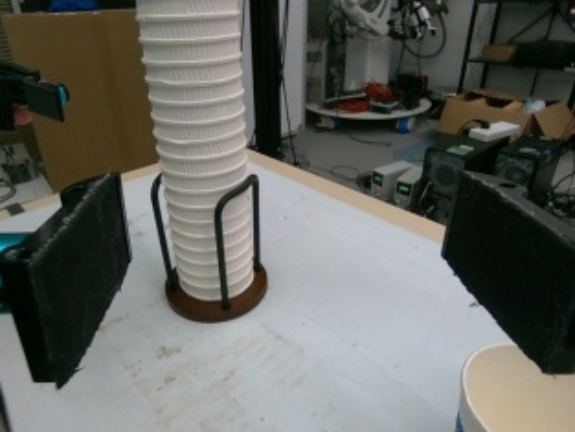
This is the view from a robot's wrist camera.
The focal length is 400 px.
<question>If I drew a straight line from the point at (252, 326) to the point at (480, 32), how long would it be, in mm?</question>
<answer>Around 3576 millimetres, point to point.</answer>
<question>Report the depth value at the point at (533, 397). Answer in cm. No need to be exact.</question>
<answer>Close to 22 centimetres.</answer>
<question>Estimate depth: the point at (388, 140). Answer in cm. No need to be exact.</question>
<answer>Around 287 centimetres.</answer>
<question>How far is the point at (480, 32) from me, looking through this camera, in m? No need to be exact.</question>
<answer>Its depth is about 3.22 metres.</answer>
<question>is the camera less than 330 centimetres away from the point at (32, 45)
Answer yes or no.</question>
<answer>Yes.</answer>
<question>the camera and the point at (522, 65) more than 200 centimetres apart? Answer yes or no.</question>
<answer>Yes.</answer>
